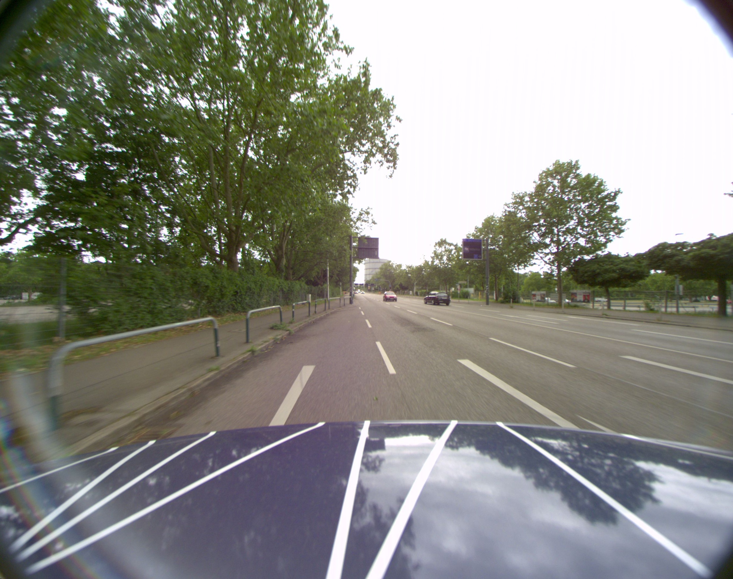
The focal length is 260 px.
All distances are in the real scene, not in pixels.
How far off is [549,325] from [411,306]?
12.7 m

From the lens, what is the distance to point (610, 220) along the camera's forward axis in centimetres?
2079

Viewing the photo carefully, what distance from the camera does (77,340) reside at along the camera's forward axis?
21.9 ft

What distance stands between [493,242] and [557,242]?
7197 mm

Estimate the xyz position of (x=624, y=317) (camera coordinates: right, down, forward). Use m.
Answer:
(15.28, 1.47, 15.31)

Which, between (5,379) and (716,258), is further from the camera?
(716,258)

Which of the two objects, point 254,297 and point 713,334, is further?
point 254,297

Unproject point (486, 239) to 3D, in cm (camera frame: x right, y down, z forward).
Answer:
(1368, -609, 2978)

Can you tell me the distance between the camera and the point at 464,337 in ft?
28.0

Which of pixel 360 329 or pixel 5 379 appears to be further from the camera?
pixel 360 329

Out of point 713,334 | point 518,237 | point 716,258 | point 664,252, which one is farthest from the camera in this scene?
point 518,237

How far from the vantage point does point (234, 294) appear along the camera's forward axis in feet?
45.5

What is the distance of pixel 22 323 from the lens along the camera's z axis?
17.8 ft

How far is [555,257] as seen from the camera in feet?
73.5

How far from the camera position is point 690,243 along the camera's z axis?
15395 millimetres

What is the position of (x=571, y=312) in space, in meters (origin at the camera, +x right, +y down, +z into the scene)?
(14.98, 1.45, 18.93)

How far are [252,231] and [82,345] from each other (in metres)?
8.14

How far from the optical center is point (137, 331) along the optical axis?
26.1 feet

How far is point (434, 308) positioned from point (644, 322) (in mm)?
12162

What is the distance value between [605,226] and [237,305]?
2773 centimetres

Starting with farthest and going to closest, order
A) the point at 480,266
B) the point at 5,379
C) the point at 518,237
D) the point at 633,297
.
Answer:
1. the point at 480,266
2. the point at 518,237
3. the point at 633,297
4. the point at 5,379

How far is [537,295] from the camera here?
28.9 meters

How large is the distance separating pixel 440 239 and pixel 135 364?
52.3 metres
